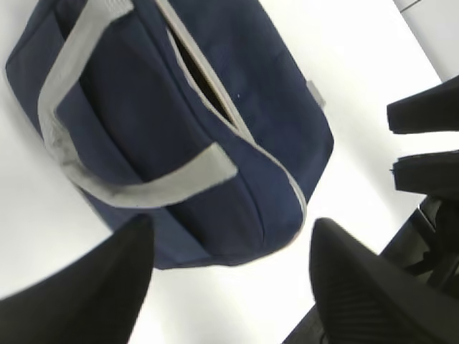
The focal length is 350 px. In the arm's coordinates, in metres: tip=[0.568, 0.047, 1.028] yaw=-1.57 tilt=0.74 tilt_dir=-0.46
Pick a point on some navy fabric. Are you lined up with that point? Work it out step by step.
Navy fabric: at (131, 66)
Spot straight below the gripper: (136, 259)
Offset right in the picture ≈ -0.036 m
Offset up in the picture ≈ 0.094 m
Picture right, in the arm's axes = (cos(yaw), sin(yaw)) = (cos(-1.57), sin(-1.57)) = (0.001, -1.000)
Picture up, in the arm's axes = (-sin(yaw), cos(yaw)) = (1.000, 0.001)
Move = offset right × picture right + offset up × picture up = -0.036 × (0.001, -1.000) + 0.094 × (1.000, 0.001) = (0.094, 0.036) m
Target = tip + move = (0.568, 0.047) + (0.094, 0.036) = (0.662, 0.083) m
Length of the move = √(0.094² + 0.036²) = 0.101 m
Lined up (within 0.02 m)? 0.101 ≥ 0.02, so no
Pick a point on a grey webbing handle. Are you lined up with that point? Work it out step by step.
Grey webbing handle: at (75, 55)
Spot straight below the gripper: (136, 259)
Offset right in the picture ≈ -0.064 m
Offset up in the picture ≈ 0.106 m
Picture right, in the arm's axes = (cos(yaw), sin(yaw)) = (cos(-1.57), sin(-1.57)) = (0.001, -1.000)
Picture up, in the arm's axes = (-sin(yaw), cos(yaw)) = (1.000, 0.001)
Move = offset right × picture right + offset up × picture up = -0.064 × (0.001, -1.000) + 0.106 × (1.000, 0.001) = (0.106, 0.064) m
Target = tip + move = (0.568, 0.047) + (0.106, 0.064) = (0.674, 0.111) m
Length of the move = √(0.106² + 0.064²) = 0.124 m
Lined up (within 0.02 m)? 0.124 ≥ 0.02, so no
